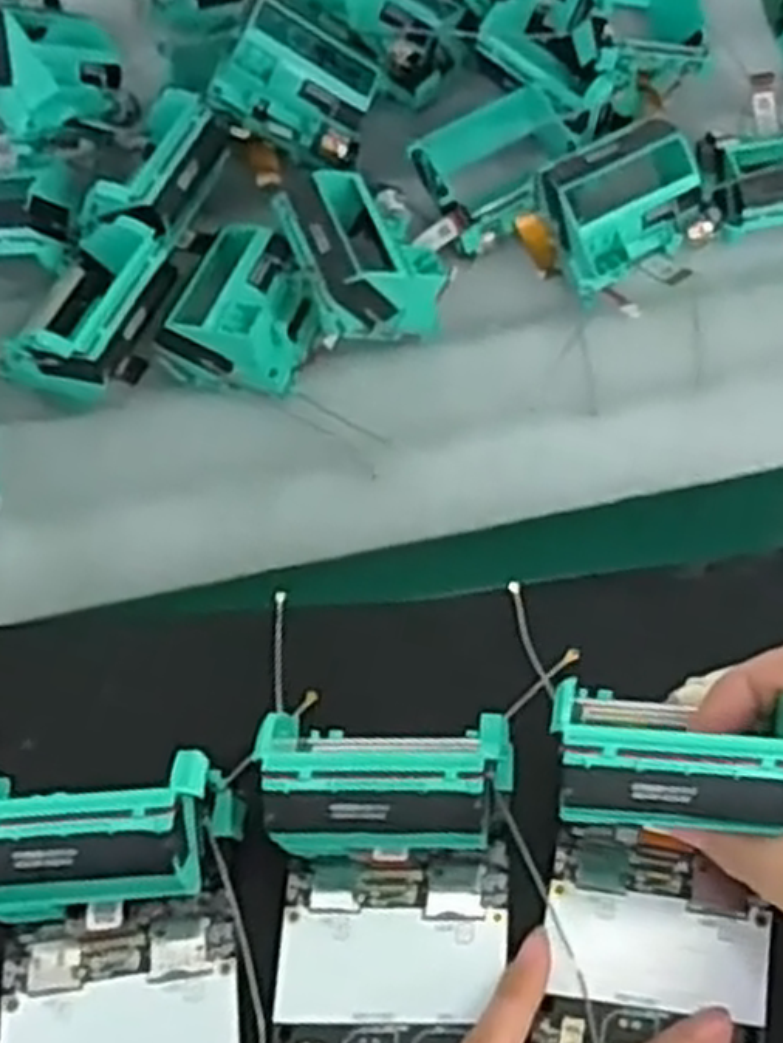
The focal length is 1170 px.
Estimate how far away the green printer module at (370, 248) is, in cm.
50.2
